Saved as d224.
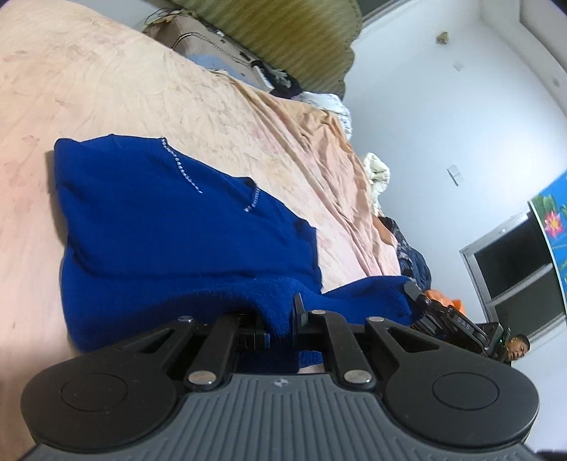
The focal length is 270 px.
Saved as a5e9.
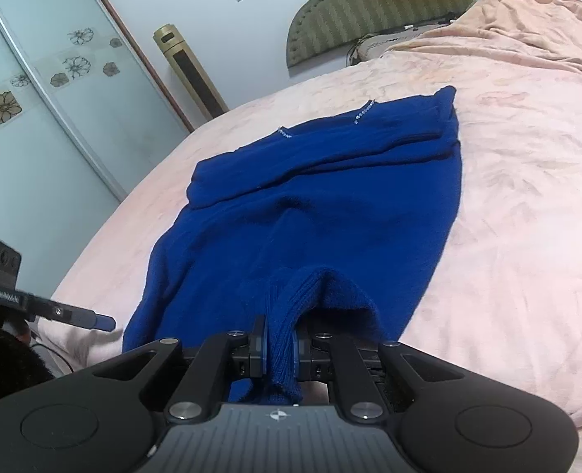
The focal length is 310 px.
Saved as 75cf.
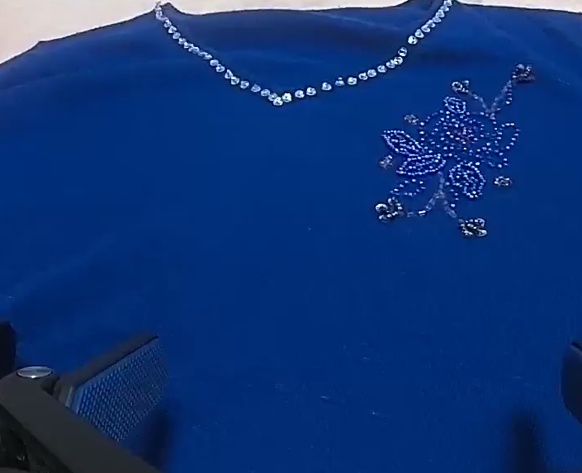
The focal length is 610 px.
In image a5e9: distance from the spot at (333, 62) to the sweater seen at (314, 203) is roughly 1.56 metres
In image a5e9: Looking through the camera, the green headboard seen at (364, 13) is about 1.29 metres away.
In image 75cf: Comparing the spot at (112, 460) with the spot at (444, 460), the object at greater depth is the spot at (444, 460).
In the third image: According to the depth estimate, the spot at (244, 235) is 0.25 metres from the camera.
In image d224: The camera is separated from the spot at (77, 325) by 0.17 metres.
